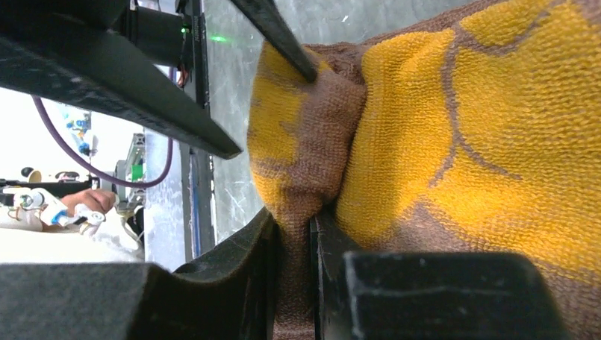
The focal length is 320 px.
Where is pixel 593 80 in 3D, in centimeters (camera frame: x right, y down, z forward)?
(6.4, -2.0, 6.8)

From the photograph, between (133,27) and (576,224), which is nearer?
(576,224)

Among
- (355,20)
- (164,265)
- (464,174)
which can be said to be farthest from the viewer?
(164,265)

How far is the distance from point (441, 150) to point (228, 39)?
0.267 m

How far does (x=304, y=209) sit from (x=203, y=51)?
32.5cm

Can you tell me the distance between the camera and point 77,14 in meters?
0.124

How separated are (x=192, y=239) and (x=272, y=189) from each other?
305mm

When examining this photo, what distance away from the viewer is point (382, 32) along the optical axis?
0.469 feet

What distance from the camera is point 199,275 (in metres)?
0.066

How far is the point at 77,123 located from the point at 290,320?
2.921 m

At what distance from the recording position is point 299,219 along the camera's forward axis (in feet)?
0.380

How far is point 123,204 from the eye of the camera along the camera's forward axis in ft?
3.390

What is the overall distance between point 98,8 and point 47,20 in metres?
0.035

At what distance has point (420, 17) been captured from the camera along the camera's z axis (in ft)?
0.411

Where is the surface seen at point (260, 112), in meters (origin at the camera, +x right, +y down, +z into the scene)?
(-0.015, -0.022, 0.125)

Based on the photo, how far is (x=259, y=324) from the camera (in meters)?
0.081

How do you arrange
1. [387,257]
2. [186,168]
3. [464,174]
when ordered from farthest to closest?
[186,168] → [464,174] → [387,257]

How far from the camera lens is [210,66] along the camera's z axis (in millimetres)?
360

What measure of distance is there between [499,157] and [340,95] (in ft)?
0.179

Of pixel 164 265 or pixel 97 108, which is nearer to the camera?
pixel 97 108

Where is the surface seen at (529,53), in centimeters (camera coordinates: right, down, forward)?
(5.7, -2.9, 7.7)

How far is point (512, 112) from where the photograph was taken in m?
0.082

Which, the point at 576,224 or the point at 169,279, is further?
the point at 576,224
